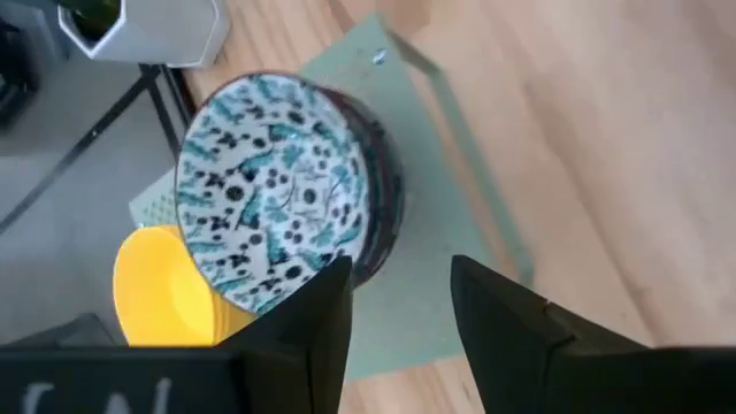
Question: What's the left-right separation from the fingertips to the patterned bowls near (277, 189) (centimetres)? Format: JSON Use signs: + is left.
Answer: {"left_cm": 6.8}

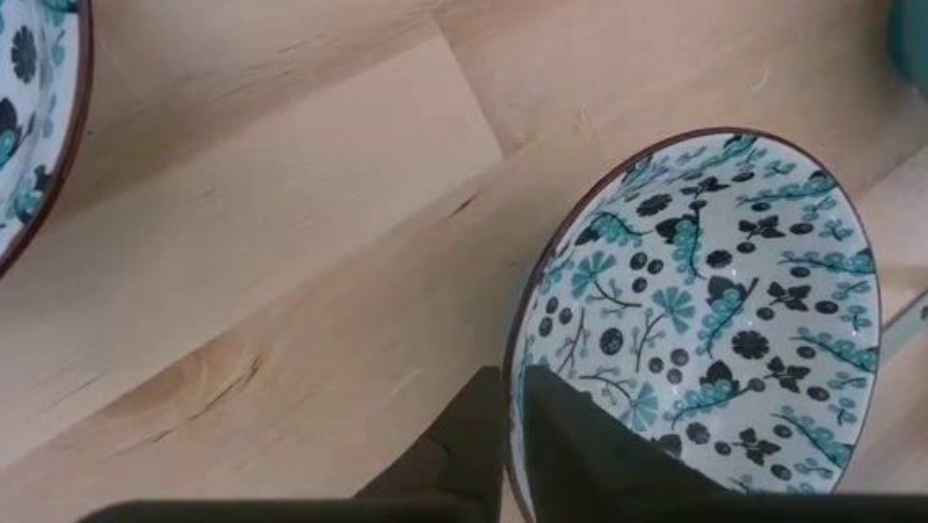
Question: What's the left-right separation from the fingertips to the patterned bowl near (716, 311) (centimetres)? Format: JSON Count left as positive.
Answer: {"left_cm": -7.2}

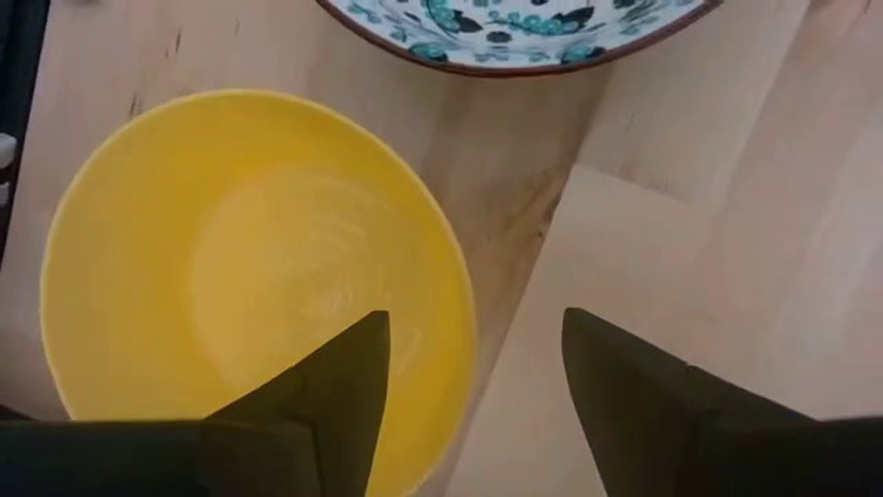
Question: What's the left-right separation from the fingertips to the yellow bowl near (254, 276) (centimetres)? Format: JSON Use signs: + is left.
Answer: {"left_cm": 7.4}

